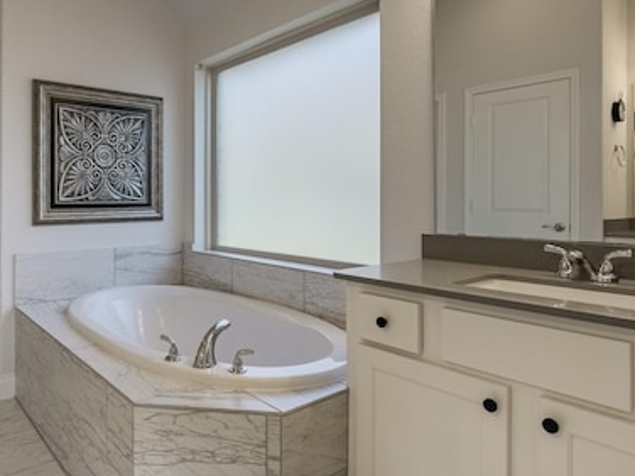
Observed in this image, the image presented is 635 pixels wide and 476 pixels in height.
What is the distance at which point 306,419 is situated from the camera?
1.46m

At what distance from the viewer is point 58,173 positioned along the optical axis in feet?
8.26

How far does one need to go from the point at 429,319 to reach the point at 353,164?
3.87ft

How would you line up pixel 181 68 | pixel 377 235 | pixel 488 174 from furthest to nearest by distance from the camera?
pixel 181 68 → pixel 377 235 → pixel 488 174

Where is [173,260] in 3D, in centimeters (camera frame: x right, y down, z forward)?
(-98, 15, 315)

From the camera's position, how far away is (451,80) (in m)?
1.84

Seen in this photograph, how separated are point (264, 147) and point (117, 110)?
935 mm

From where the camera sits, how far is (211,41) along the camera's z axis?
2.85 metres

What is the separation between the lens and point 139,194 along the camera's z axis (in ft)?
9.52

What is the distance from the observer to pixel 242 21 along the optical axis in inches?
104

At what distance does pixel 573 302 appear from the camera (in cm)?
119

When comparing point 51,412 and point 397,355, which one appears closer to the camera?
point 397,355

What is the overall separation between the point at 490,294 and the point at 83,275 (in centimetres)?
226

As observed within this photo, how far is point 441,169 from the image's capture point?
1.89 m

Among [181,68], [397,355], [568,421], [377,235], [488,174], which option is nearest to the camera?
[568,421]

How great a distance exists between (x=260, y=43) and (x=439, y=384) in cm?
210

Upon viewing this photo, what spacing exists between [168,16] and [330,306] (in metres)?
2.17

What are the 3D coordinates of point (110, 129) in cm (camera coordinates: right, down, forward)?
(-126, -66, 273)

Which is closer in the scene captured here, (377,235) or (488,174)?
(488,174)

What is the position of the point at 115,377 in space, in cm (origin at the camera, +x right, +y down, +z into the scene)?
(-67, 46, 156)

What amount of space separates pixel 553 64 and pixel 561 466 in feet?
3.80

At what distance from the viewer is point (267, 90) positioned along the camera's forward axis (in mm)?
2779
